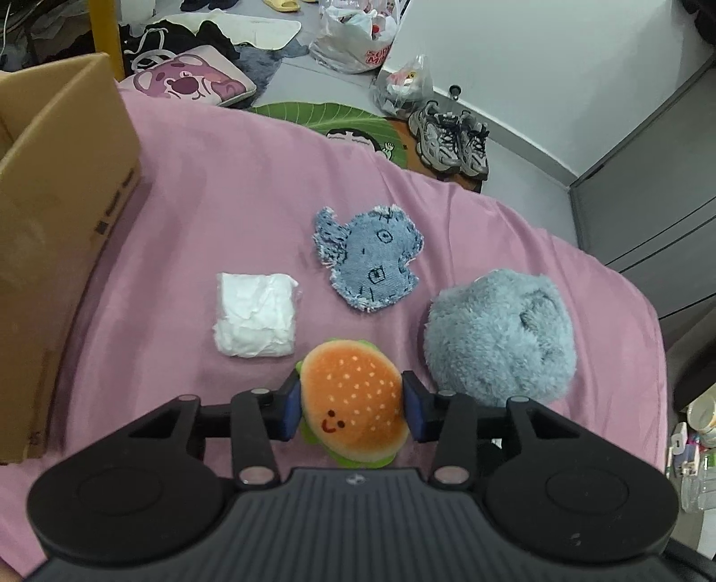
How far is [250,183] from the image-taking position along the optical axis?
205mm

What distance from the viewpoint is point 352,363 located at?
0.444 feet

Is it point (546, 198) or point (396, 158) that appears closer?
point (396, 158)

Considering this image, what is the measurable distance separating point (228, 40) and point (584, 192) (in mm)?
1468

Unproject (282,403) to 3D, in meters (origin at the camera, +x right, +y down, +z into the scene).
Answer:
(-0.024, 0.035, 0.106)

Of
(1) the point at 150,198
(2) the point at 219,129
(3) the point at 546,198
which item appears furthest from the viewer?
(3) the point at 546,198

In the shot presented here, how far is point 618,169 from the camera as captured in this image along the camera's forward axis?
88.9 centimetres

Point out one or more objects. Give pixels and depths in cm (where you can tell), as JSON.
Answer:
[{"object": "plush hamburger toy", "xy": [353, 405], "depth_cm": 12.6}, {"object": "grey cabinet", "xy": [662, 178]}, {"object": "open cardboard box", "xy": [58, 215]}, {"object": "green leaf mat", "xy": [322, 117], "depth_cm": 87.4}, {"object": "fluffy grey-blue ball", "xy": [499, 337], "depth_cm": 14.9}, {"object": "white folded soft packet", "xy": [256, 314], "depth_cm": 15.6}]

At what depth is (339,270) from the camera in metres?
0.193

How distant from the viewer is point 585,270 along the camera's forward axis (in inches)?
10.44

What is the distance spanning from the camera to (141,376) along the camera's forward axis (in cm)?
14.9

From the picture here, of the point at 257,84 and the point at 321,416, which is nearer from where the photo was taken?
the point at 321,416

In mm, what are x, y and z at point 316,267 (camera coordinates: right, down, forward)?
(-22, -19, 197)

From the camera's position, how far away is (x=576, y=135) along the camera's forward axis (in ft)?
3.104

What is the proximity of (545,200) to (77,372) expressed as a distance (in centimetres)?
135.0

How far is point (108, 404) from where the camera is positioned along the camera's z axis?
137mm

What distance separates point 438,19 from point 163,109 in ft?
3.324

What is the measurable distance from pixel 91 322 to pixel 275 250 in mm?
123
